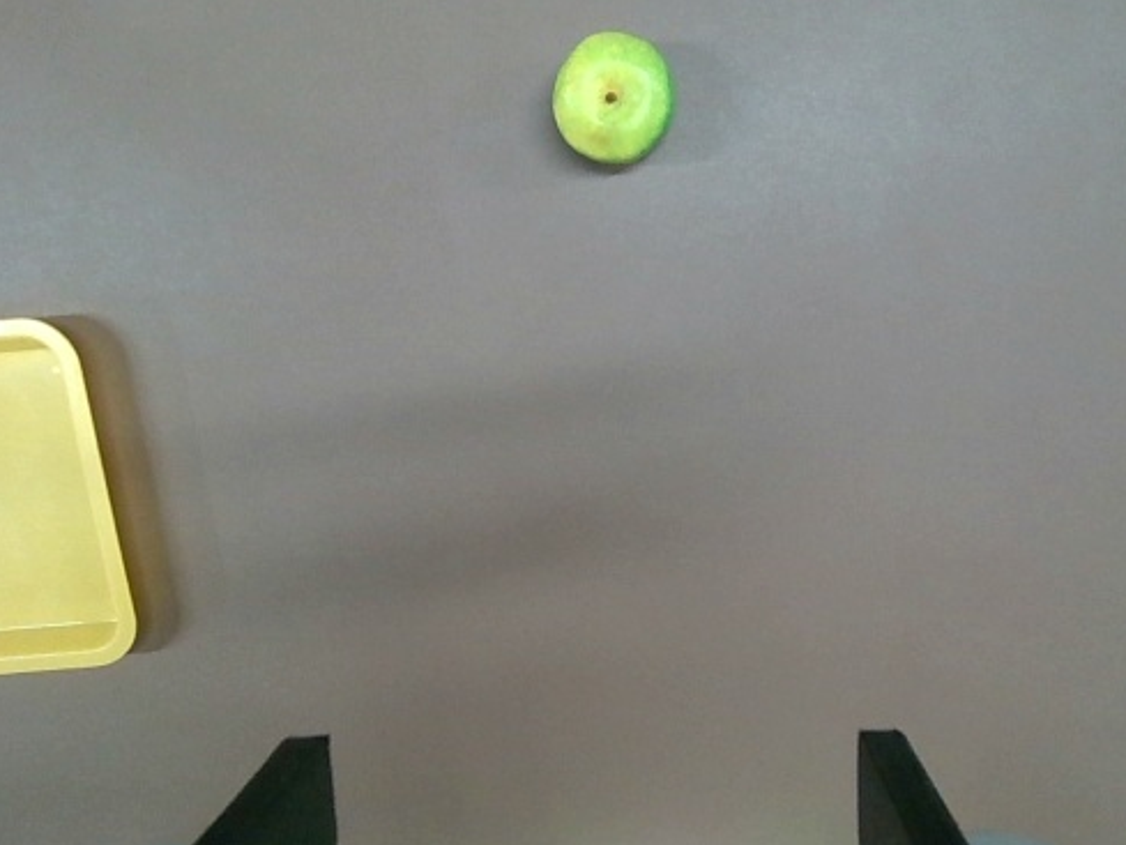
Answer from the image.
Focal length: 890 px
**Which direction of camera yaw, left or right, would bring the tray at (21, 588) closer to the middle of the image?
(A) right
(B) left**
B

**If one arm comes in from the left edge of the photo and another from the right, which arm is nearer to the tray at (21, 588), left or right?
(A) left
(B) right**
A

